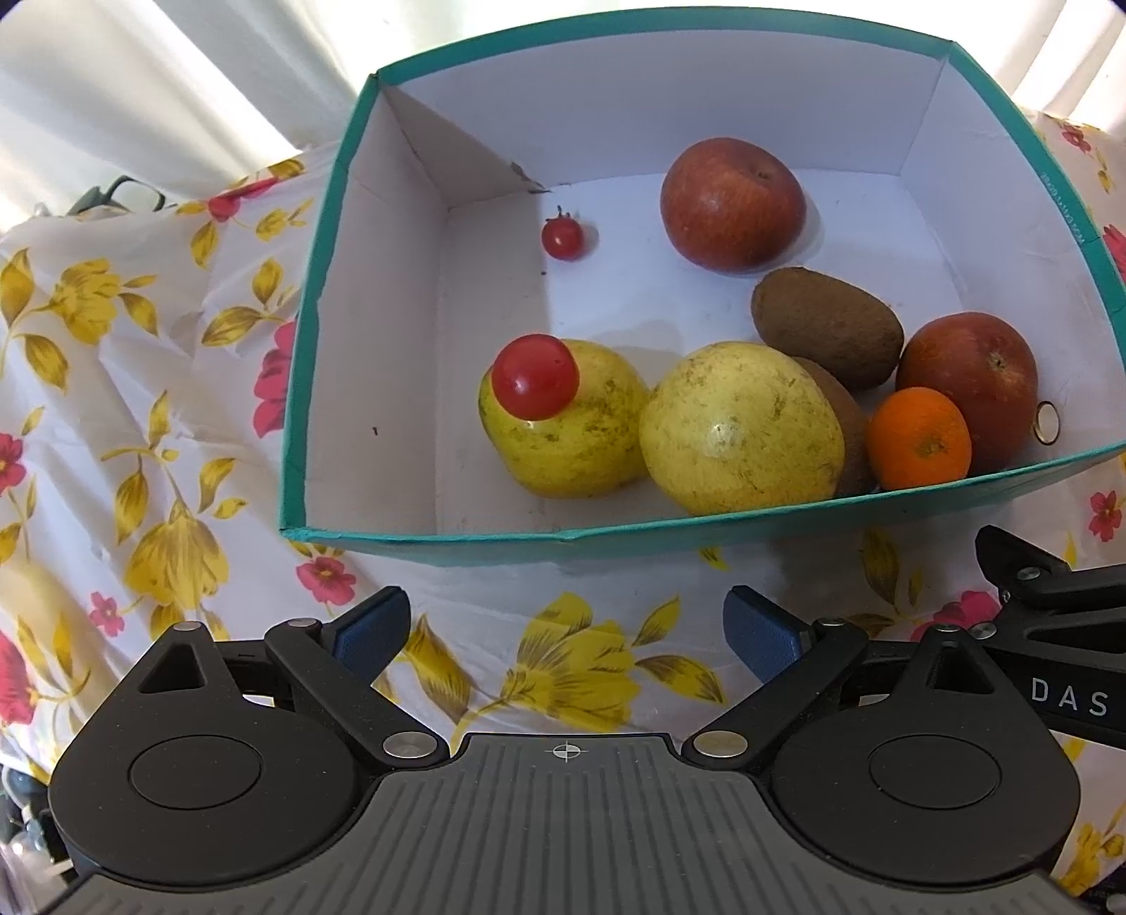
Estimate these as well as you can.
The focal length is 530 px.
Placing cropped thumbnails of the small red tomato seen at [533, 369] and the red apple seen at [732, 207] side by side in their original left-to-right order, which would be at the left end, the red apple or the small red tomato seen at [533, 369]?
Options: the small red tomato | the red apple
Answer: the small red tomato
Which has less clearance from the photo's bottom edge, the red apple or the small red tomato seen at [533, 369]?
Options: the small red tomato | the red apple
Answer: the small red tomato
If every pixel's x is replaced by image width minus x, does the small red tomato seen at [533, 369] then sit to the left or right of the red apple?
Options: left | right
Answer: right
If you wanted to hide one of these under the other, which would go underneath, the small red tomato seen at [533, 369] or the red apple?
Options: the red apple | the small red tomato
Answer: the small red tomato
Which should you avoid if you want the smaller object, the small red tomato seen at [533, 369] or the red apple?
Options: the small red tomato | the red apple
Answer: the red apple
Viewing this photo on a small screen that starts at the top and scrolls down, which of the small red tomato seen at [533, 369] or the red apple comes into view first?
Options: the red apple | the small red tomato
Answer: the red apple
